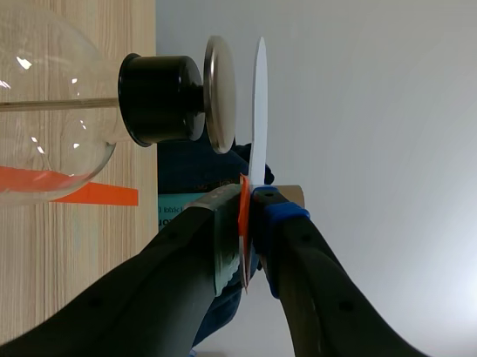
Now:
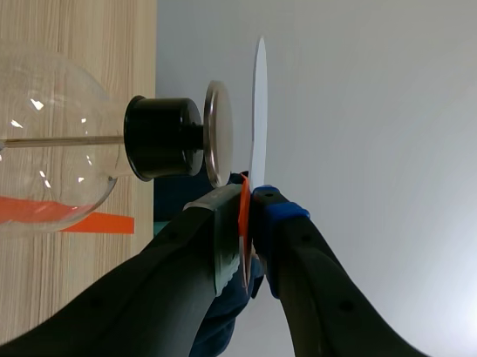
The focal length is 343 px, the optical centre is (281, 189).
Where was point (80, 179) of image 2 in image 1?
[75, 145]
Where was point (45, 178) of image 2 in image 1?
[38, 144]
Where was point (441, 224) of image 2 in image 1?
[447, 197]
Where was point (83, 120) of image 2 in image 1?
[74, 80]
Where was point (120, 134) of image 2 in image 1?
[115, 96]
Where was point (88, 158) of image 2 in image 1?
[82, 122]
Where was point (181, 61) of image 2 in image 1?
[183, 29]
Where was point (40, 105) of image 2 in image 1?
[28, 64]
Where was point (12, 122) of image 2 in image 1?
[0, 83]
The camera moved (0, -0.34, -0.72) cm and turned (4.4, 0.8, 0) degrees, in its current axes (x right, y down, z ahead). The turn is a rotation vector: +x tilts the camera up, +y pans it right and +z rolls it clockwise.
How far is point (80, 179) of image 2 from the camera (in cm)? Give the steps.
In image 1: (75, 145)
Lens distortion: small
Without the rotation = (75, 145) rotated by (-4.4, -0.8, 0) degrees = (70, 171)
Disparity in x = 70 - 80 = -10 px
Pixels from centre = 70 - 281 = -211 px
Depth = (focal length * move right - pixels from centre * move ahead) / disparity = (343 * 0 - (-211) * (-0.72)) / (-10) = (0 - 151.92) / (-10) = -151.92 / (-10) = 15.2 cm
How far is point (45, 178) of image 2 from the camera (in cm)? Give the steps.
In image 1: (38, 144)
Lens distortion: small
Without the rotation = (38, 144) rotated by (-4.4, -0.8, 0) degrees = (33, 170)
Disparity in x = 33 - 45 = -12 px
Pixels from centre = 33 - 281 = -248 px
Depth = (focal length * move right - pixels from centre * move ahead) / disparity = (343 * 0 - (-248) * (-0.72)) / (-12) = (0 - 178.56) / (-12) = -178.56 / (-12) = 14.9 cm
